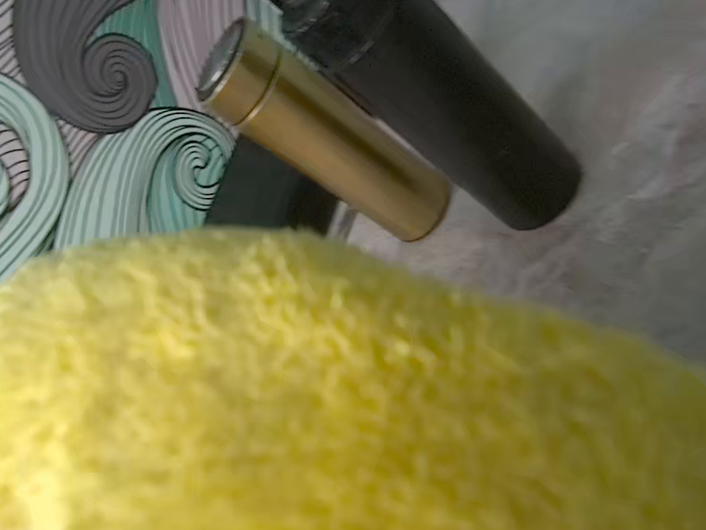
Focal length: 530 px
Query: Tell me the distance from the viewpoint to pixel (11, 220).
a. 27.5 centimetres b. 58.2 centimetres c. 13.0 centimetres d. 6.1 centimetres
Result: b. 58.2 centimetres
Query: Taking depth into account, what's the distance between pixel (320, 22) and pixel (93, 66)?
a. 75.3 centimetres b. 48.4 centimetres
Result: b. 48.4 centimetres
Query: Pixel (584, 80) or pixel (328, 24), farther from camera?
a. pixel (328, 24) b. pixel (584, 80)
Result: b. pixel (584, 80)
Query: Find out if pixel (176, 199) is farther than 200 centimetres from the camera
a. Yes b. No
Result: b. No
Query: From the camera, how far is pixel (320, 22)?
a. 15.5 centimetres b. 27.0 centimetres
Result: b. 27.0 centimetres
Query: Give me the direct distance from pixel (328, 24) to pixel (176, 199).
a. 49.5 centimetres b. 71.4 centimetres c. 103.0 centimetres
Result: a. 49.5 centimetres
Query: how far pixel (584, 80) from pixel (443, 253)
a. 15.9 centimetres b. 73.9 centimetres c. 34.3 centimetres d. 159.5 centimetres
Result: a. 15.9 centimetres
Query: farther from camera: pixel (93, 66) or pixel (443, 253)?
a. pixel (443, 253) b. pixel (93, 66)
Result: b. pixel (93, 66)
